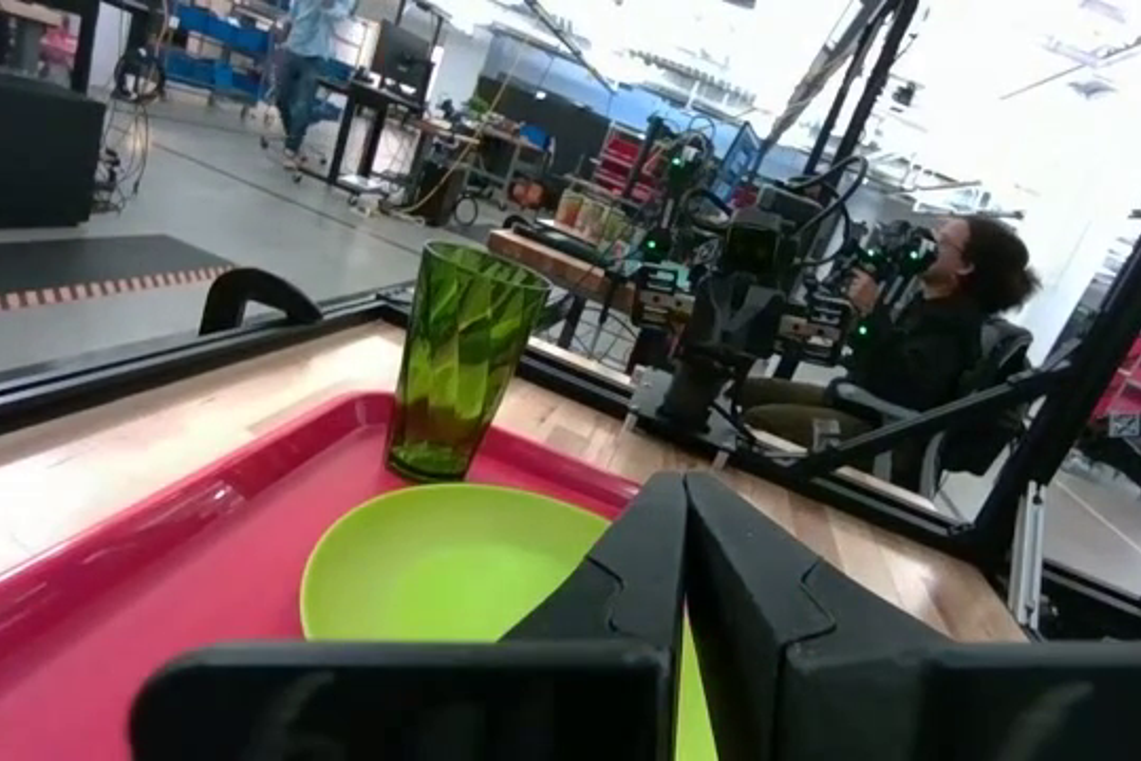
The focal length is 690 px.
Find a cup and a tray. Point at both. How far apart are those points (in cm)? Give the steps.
Cup: at (478, 305), depth ≈ 43.0 cm
Tray: at (178, 580), depth ≈ 32.0 cm
Offset across the image ≈ 18.5 cm
Depth offset = 43.0 − 32.0 = 11.0 cm
Distance = √(offset across the image² + depth offset²) = √(18.5² + 11.0²) = 21.5 cm
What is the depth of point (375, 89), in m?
5.34
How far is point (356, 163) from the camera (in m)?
5.65
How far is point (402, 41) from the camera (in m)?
5.40
